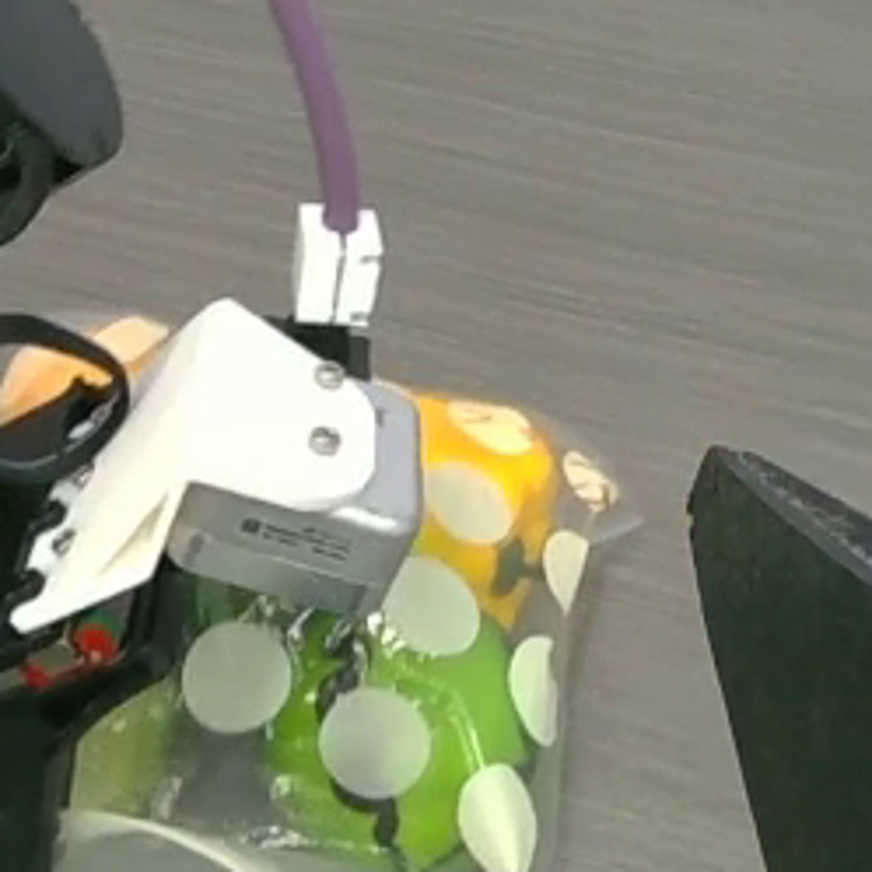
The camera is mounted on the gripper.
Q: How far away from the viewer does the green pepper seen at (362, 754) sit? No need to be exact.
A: 15 inches.
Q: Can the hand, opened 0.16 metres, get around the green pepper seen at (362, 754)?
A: Yes.
